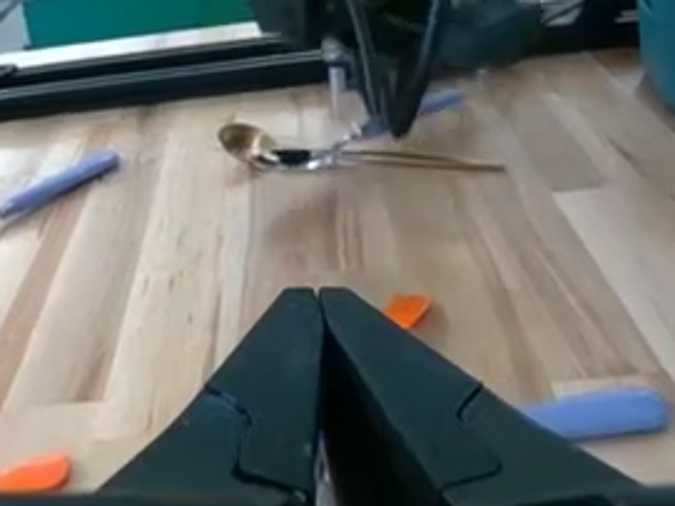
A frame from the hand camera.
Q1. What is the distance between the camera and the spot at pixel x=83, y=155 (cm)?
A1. 54.4 centimetres.

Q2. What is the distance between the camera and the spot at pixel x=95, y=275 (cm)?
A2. 41.7 centimetres.

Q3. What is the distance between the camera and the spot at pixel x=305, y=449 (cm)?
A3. 6.4 centimetres.

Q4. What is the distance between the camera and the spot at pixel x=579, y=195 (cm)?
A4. 44.3 centimetres.

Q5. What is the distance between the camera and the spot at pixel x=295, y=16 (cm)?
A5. 40.0 centimetres.

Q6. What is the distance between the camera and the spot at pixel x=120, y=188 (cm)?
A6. 49.9 centimetres.

